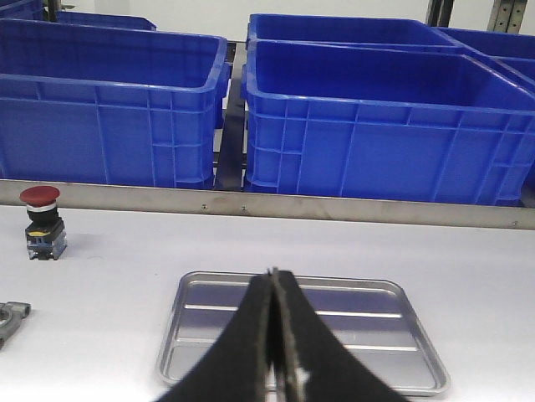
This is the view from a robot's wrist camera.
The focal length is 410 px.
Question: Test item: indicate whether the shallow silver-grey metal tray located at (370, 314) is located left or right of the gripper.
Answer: Right.

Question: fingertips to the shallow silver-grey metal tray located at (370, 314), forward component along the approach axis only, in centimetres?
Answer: About 25.1 centimetres.

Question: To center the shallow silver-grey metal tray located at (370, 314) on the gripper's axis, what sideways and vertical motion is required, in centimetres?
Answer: 10.2 centimetres right, 19.2 centimetres down.

